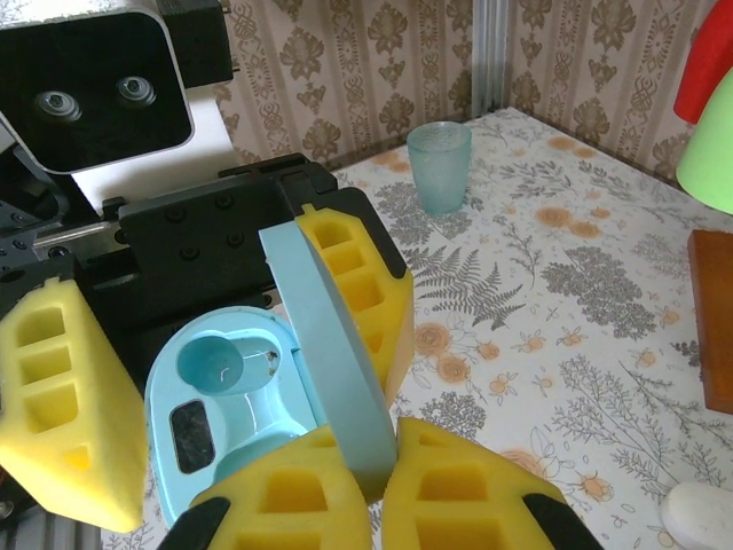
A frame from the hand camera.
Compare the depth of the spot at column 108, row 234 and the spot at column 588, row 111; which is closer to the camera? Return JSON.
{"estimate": "spot at column 108, row 234"}
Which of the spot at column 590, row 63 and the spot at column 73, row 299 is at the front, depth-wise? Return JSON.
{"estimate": "spot at column 73, row 299"}
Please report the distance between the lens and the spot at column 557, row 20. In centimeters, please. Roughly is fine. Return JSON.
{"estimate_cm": 64}
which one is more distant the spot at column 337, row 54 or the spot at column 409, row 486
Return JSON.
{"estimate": "spot at column 337, row 54"}
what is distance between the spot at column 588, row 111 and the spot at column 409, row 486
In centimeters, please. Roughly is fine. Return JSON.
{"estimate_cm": 73}
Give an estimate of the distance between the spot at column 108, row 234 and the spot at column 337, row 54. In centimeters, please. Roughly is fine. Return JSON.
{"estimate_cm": 63}
